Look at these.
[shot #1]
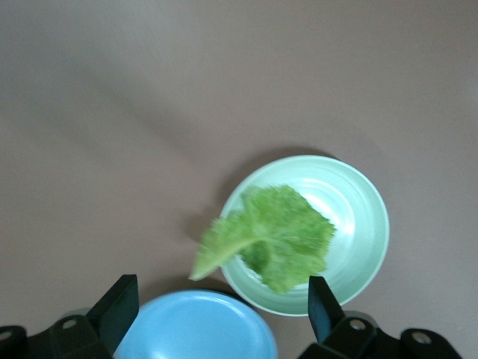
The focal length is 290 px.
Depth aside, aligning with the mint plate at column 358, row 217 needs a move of 151 millimeters right and 5 millimeters up.
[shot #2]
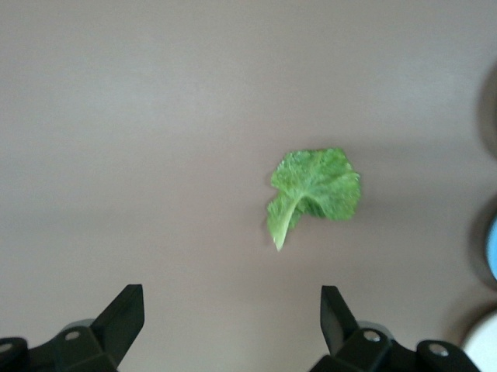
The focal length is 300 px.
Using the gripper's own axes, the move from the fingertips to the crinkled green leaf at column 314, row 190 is 104 millimeters right, 36 millimeters up and 283 millimeters forward.
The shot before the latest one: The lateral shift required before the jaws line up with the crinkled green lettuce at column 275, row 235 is 49 millimeters right.
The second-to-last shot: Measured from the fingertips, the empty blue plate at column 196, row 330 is 253 millimeters away.
